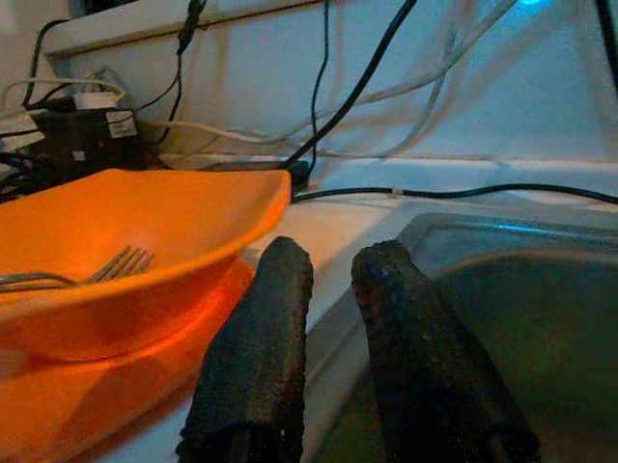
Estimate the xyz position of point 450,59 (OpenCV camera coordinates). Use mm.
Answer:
(104, -120, 284)

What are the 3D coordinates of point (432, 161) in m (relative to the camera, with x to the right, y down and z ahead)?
(0.122, -0.061, 0.385)

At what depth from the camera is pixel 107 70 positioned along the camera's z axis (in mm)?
594

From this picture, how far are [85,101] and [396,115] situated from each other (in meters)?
0.404

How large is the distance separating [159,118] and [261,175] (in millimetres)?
394

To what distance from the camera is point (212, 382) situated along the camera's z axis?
6.1cm

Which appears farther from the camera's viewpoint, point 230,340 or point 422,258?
point 422,258

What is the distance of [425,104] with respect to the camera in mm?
370

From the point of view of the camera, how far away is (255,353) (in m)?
0.061

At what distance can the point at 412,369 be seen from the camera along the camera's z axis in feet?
0.212

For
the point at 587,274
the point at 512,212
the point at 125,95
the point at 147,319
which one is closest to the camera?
the point at 147,319

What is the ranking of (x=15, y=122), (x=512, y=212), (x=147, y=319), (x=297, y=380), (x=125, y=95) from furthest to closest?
(x=125, y=95)
(x=15, y=122)
(x=512, y=212)
(x=147, y=319)
(x=297, y=380)

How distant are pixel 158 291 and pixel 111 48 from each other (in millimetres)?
577

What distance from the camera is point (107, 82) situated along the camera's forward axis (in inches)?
23.22

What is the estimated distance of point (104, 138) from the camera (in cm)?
51.1

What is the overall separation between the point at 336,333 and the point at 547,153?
267 mm

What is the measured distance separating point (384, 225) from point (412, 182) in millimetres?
86

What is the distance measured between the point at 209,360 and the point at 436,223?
0.924ft

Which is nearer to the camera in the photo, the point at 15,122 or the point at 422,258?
the point at 422,258

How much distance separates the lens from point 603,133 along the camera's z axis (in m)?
0.311

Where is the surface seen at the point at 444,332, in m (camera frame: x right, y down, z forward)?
(0.023, 0.019, 0.066)

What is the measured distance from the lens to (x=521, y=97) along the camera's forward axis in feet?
1.080
